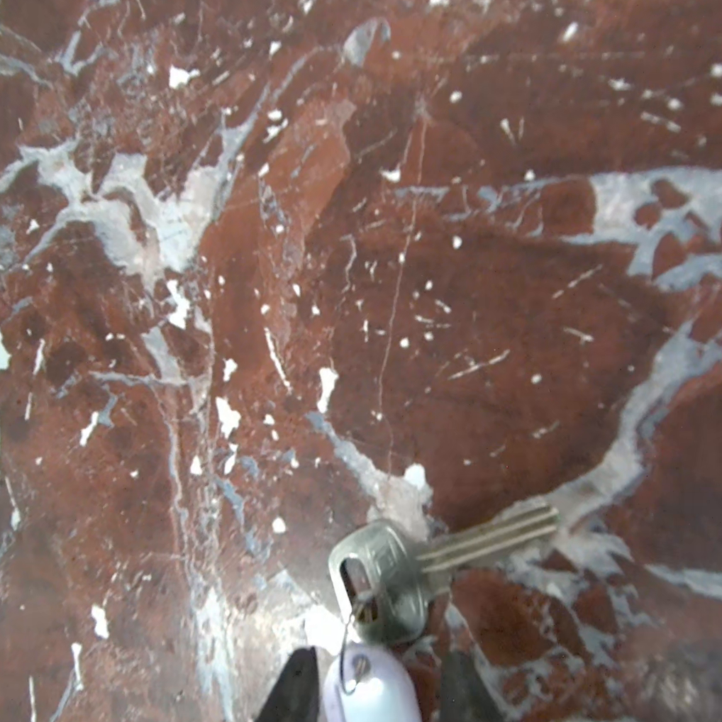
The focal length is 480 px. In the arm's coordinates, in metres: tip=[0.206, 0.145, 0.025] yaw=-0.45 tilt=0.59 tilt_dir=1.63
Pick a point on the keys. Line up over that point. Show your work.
Keys: pixel (383, 589)
Spot straight below the gripper: (389, 635)
Gap right in the picture ≈ -0.001 m
Gap up in the picture ≈ 0.009 m
Picture right, in the arm's axes = (cos(yaw), sin(yaw)) = (cos(-0.45), sin(-0.45)) = (0.900, -0.435)
Picture up, in the arm's axes = (-sin(yaw), cos(yaw)) = (0.435, 0.900)
Move = gap right · picture right + gap up · picture up = -0.001 · (0.900, -0.435) + 0.009 · (0.435, 0.900) = (0.003, 0.009) m
New position = tip + move = (0.206, 0.145) + (0.003, 0.009) = (0.209, 0.154) m
Distance to move = √(0.003² + 0.009²) = 0.009 m
Lined up before the move (within 0.02 m)? 0.009 < 0.02, so yes
